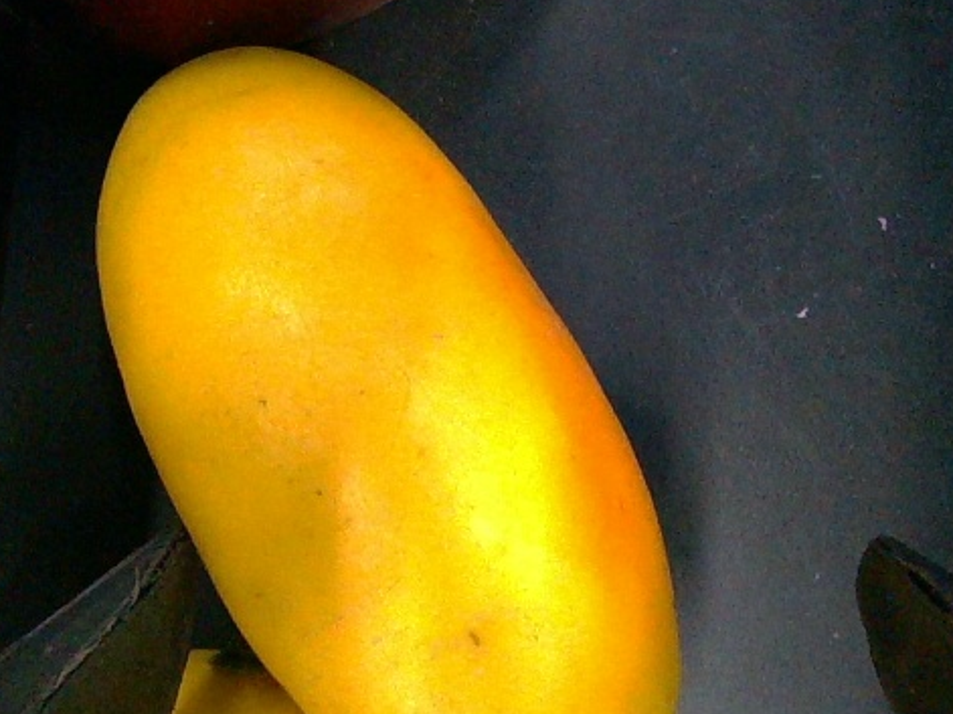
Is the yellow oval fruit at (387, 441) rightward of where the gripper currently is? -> No
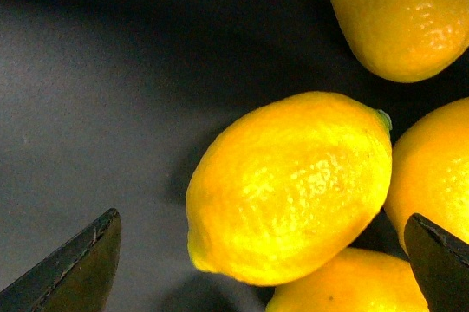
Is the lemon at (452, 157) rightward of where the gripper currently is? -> Yes
